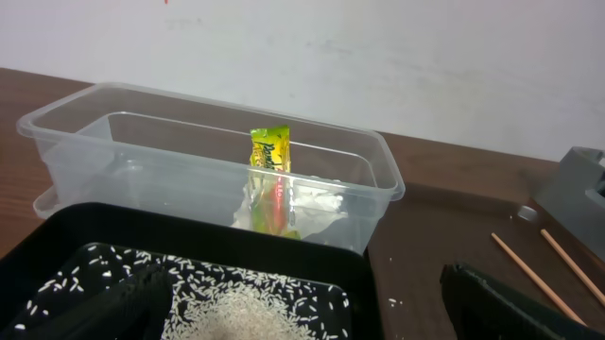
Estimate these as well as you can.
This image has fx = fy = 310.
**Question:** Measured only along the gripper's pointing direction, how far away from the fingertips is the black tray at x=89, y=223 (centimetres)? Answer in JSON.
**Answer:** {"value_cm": 14.5}

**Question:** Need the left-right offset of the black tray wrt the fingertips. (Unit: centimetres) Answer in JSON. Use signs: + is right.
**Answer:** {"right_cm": -18.6}

